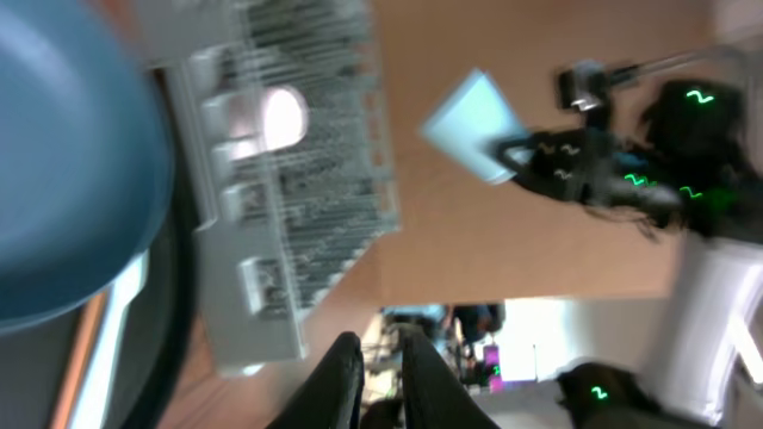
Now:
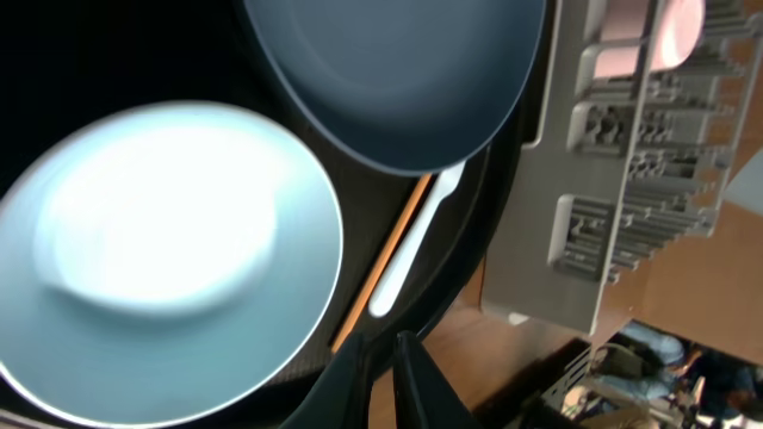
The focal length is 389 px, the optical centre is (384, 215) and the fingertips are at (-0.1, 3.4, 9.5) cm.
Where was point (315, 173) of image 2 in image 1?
out of view
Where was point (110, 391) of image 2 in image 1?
out of view
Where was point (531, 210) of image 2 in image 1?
[225, 278]
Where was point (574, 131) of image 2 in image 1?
[234, 209]
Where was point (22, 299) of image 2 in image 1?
out of view
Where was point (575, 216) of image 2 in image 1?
[262, 273]
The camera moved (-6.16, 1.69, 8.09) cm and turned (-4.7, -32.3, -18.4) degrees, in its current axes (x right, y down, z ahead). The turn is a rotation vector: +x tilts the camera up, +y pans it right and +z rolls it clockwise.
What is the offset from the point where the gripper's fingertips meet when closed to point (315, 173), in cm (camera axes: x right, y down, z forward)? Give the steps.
Same point in image 1: out of view, so can't triangulate
Depth by eye: about 16.2 cm
Right of the camera = (x - centre x) * depth / focal length = (315 - 384) * 16.2 / 389 = -2.9 cm
Down from the camera = (y - centre y) * depth / focal length = (173 - 215) * 16.2 / 389 = -1.7 cm
From the fingertips = (right, down, depth) - fingertips = (-2.9, -1.7, 16.2) - (-0.1, 3.4, 9.5) = (-2.8, -5.1, 6.7) cm
Between the fingers? no
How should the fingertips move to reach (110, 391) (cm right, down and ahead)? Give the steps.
Same point in image 1: out of view, so can't triangulate
Depth by eye: about 13.8 cm
Right of the camera: about -9.9 cm
Down from the camera: about 6.3 cm
From the fingertips = (right, down, depth) - fingertips = (-9.9, 6.3, 13.8) - (-0.1, 3.4, 9.5) = (-9.8, 2.9, 4.3) cm
Between the fingers? no
